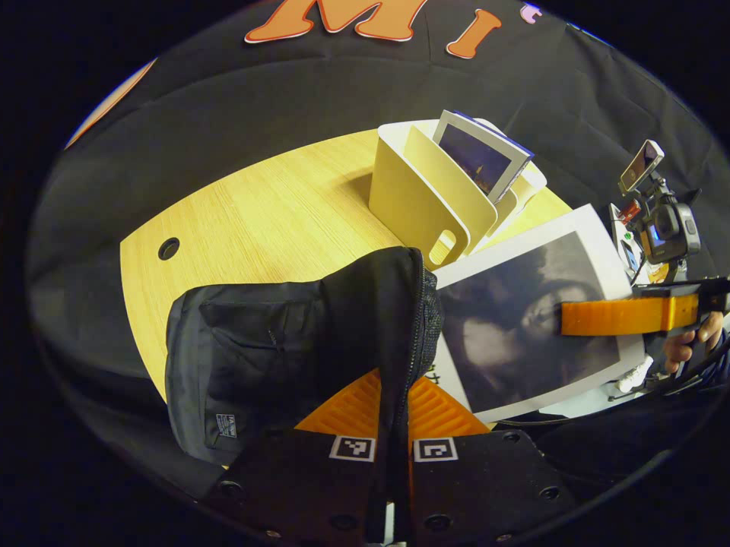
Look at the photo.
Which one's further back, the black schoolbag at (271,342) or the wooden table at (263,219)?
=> wooden table
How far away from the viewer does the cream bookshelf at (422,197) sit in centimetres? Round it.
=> 31
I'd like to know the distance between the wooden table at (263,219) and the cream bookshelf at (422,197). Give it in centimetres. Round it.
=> 29
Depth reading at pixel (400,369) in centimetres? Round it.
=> 12
